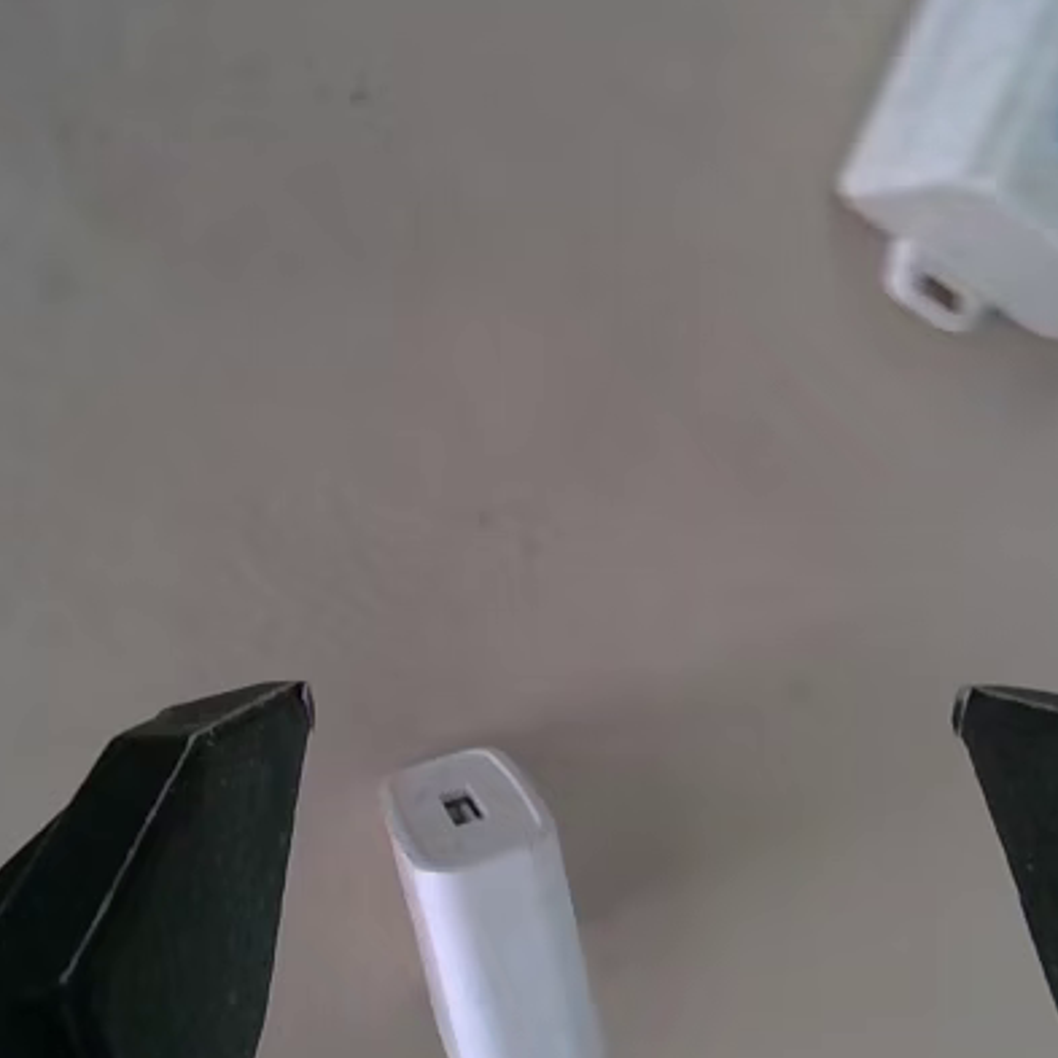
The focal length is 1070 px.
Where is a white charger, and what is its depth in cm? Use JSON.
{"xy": [488, 930], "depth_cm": 16.5}
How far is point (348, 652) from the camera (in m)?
0.184
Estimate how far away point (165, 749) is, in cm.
7.5
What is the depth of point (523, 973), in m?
0.169
